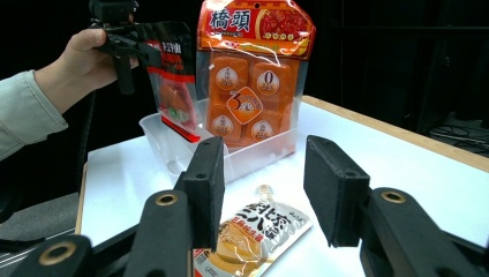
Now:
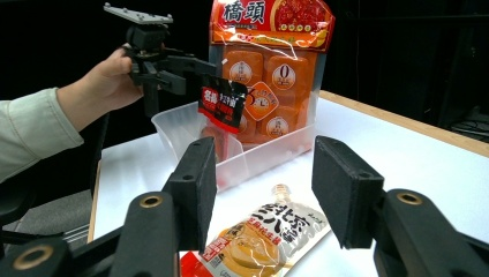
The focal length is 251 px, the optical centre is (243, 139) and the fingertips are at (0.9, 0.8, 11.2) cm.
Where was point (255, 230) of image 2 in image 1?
[239, 228]
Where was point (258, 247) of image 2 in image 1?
[242, 244]
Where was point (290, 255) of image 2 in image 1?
[271, 251]
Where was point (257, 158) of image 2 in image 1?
[242, 160]
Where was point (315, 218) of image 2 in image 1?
[295, 216]
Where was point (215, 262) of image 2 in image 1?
[200, 259]
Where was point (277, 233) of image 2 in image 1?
[260, 231]
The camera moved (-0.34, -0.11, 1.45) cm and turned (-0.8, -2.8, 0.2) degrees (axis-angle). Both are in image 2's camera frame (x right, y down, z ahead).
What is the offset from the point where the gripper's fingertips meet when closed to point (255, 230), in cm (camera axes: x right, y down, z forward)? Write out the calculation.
Same point in image 1: (239, 228)
Lens distortion: small
Corrected for the turn = (239, 228) rotated by (0.8, 2.8, -0.2) degrees = (252, 224)
Parallax in y = 224 - 230 = -6 px, too small to triangulate
Depth by eye ≈ 26.5 cm
Right of the camera = (x - centre x) · depth / focal length = (255 - 243) · 26.5 / 251 = 1.3 cm
Down from the camera = (y - centre y) · depth / focal length = (230 - 139) · 26.5 / 251 = 9.6 cm
From the fingertips = (right, down, depth) - fingertips = (1.3, 9.6, 26.5) - (0.9, 0.8, 11.2) = (0.4, 8.8, 15.3) cm
Would closing now pinch that exact spot? no
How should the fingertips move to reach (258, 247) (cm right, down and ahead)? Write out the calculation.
Same point in image 1: (242, 244)
Lens distortion: small
Corrected for the turn = (242, 244) rotated by (0.8, 2.8, -0.2) degrees = (255, 240)
Parallax in y = 240 - 247 = -7 px, too small to triangulate
Depth by eye ≈ 24.8 cm
Right of the camera = (x - centre x) · depth / focal length = (258 - 243) · 24.8 / 251 = 1.5 cm
Down from the camera = (y - centre y) · depth / focal length = (247 - 139) · 24.8 / 251 = 10.7 cm
From the fingertips = (right, down, depth) - fingertips = (1.5, 10.7, 24.8) - (0.9, 0.8, 11.2) = (0.6, 9.9, 13.6) cm
Would closing now pinch that exact spot? no
